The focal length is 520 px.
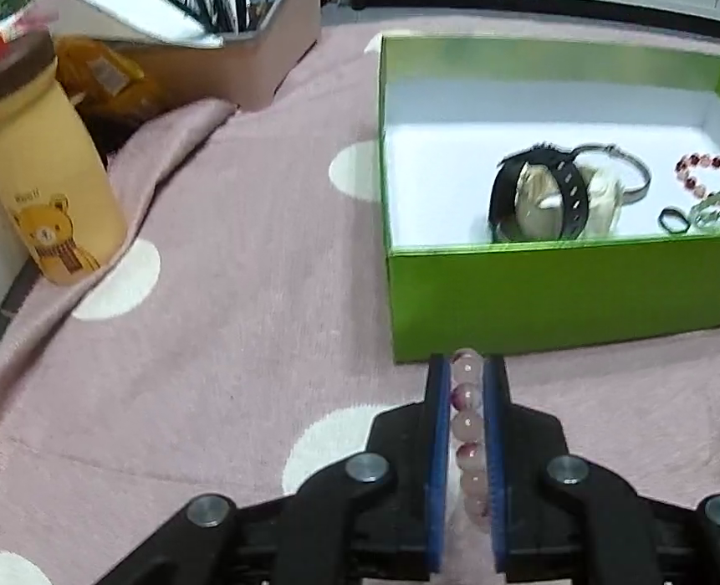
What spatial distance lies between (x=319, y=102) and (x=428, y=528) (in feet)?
1.254

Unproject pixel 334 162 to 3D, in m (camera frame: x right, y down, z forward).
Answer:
(-0.019, -0.088, 0.345)

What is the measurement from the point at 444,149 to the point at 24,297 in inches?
12.06

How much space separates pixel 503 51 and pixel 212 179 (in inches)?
8.69

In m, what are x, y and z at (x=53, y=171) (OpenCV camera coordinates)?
(-0.174, -0.060, 0.245)

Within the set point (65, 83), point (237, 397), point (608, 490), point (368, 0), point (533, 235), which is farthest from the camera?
point (368, 0)

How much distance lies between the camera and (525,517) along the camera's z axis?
73mm

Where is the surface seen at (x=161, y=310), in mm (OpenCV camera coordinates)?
(-110, 12, 270)

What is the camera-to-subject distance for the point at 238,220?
31.4 cm

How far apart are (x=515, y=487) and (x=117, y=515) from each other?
0.633 feet

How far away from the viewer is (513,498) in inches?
3.00

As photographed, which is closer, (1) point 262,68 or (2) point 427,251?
(2) point 427,251

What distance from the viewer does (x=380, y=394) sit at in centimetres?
23.0

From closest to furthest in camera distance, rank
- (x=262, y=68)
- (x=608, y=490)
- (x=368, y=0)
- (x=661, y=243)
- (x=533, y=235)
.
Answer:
(x=608, y=490)
(x=661, y=243)
(x=533, y=235)
(x=262, y=68)
(x=368, y=0)

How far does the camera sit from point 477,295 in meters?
0.200

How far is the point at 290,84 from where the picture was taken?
42.9 centimetres

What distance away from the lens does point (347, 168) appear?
0.341 meters

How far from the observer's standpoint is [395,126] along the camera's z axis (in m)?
0.365

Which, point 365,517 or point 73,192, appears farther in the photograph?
point 73,192

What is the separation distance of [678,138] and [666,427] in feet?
0.863

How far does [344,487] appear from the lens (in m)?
0.080

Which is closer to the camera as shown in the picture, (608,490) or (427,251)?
(608,490)

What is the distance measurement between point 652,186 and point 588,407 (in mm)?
185
